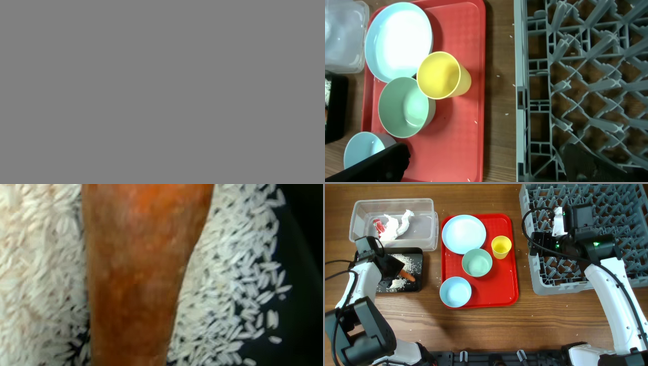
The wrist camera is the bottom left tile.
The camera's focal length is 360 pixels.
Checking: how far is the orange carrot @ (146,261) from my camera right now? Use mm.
95 mm

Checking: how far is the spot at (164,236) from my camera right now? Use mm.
94 mm

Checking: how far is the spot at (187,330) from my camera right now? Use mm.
147 mm

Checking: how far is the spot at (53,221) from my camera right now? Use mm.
117 mm

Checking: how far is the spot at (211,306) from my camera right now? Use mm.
148 mm

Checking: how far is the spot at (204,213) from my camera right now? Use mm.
100 mm

